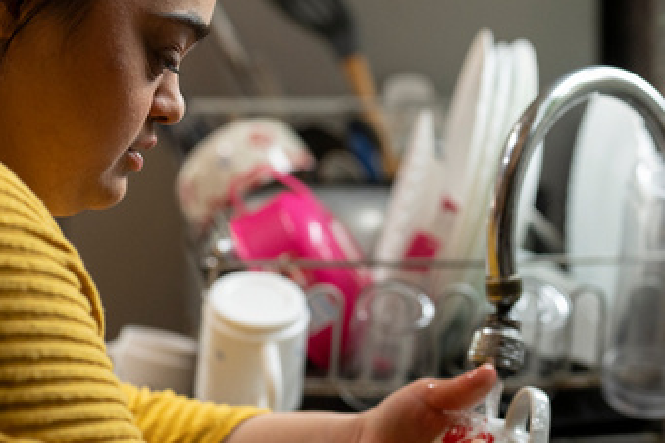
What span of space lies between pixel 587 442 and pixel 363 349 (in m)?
0.25

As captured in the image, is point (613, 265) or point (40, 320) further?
point (613, 265)

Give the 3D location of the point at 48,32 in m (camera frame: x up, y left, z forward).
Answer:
(0.11, 0.17, 0.78)

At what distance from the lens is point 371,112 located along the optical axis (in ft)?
5.73

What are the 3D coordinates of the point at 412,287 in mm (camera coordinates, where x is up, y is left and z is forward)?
(-63, -77, 1245)

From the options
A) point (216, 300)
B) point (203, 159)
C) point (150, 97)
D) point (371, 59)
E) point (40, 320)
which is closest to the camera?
point (40, 320)

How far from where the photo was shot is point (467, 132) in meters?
1.28

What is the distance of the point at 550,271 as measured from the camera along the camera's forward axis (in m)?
1.33

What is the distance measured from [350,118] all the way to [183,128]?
0.23 metres

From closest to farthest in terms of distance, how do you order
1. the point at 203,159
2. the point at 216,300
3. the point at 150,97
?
1. the point at 150,97
2. the point at 216,300
3. the point at 203,159

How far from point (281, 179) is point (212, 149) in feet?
0.39

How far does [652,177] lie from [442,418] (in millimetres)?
471

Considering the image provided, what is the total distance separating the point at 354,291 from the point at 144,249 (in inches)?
20.5

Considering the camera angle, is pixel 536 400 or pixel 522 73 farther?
pixel 522 73

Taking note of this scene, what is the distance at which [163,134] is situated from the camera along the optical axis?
1.77 metres

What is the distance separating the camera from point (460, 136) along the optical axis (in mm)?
1303

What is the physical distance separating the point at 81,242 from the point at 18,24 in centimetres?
93

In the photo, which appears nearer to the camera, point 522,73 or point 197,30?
point 197,30

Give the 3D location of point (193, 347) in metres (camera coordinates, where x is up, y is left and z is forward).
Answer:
(-0.13, 0.15, 1.38)

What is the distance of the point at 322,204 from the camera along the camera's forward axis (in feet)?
4.76

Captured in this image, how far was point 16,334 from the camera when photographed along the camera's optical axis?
0.61 metres

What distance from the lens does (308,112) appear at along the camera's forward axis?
69.5 inches

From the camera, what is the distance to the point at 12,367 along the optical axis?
1.99ft
